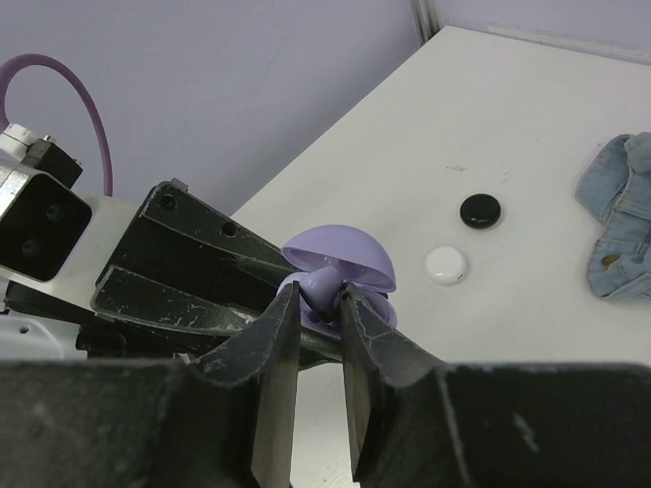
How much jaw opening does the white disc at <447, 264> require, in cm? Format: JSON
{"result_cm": 4.8}
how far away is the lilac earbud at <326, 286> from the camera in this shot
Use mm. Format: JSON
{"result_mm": 148}
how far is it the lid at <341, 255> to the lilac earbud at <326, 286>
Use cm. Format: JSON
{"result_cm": 1.4}
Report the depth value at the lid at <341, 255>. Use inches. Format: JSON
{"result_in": 5.6}
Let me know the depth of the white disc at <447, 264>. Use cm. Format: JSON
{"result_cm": 47.7}
